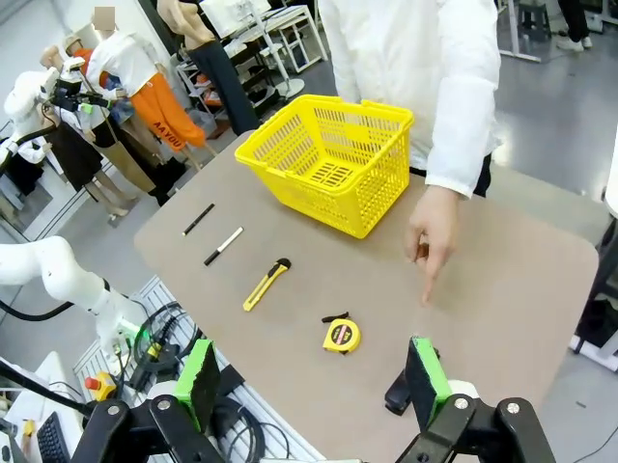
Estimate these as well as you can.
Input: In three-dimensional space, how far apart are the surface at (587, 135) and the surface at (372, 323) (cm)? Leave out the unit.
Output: 203
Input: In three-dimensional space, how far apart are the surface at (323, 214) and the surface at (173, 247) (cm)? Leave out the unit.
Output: 59
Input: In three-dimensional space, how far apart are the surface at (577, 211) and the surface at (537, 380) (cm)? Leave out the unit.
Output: 146
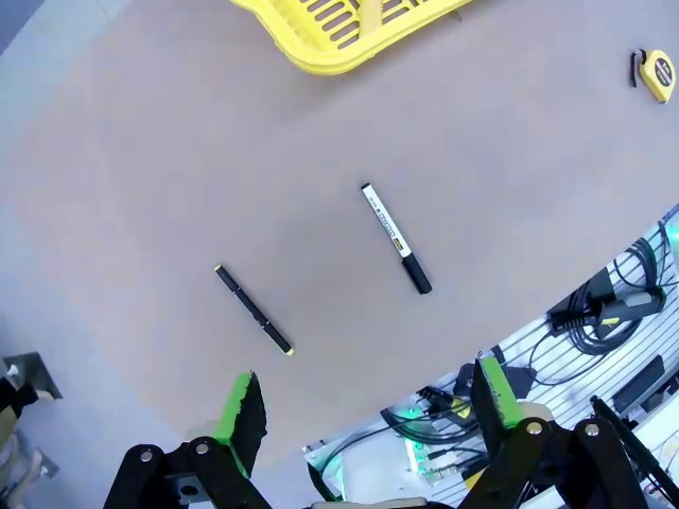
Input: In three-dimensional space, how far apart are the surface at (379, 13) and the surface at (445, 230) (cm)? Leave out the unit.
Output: 24
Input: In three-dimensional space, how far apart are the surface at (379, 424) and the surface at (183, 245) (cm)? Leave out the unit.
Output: 46
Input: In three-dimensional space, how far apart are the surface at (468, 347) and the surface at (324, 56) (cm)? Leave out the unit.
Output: 38
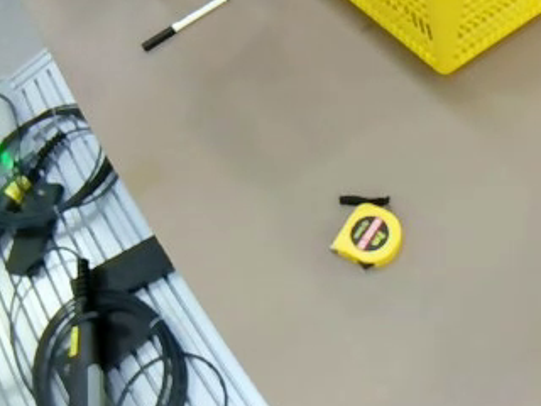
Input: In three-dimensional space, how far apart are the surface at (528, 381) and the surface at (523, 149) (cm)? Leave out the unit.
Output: 25
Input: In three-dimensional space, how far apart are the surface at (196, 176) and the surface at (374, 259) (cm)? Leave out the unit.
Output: 26
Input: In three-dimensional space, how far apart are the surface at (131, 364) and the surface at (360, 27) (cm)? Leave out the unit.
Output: 55
